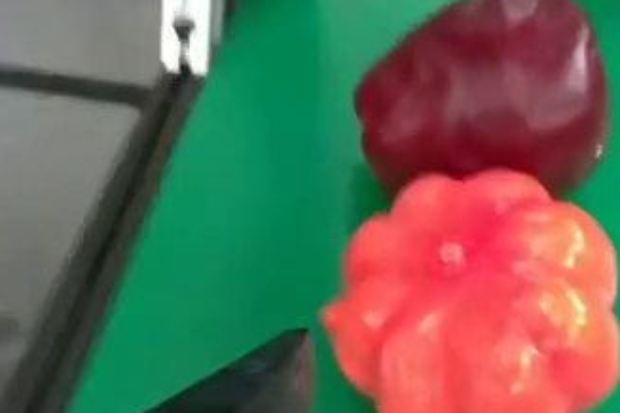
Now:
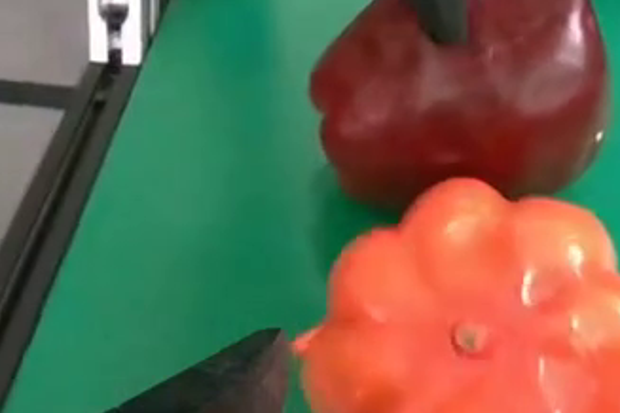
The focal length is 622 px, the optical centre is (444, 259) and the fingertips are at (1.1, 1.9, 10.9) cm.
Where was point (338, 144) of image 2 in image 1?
[377, 151]
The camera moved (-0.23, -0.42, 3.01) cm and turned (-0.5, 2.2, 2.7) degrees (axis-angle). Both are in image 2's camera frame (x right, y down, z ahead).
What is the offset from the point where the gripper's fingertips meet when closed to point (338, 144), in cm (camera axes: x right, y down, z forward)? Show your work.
Match in image 1: (377, 151)
Lens distortion: small
With the camera's turn undone = (377, 151) rotated by (0.5, -2.2, -2.7) degrees = (347, 149)
Disparity in x = 347 - 338 = 9 px, too small to triangulate
Estimated depth: about 17.2 cm
Right of the camera = (x - centre x) * depth / focal length = (338 - 444) * 17.2 / 622 = -2.9 cm
Down from the camera = (y - centre y) * depth / focal length = (144 - 259) * 17.2 / 622 = -3.2 cm
Offset = (right, down, depth) - fingertips = (-2.9, -3.2, 17.2) - (1.1, 1.9, 10.9) = (-4.0, -5.1, 6.3) cm
Between the fingers? no
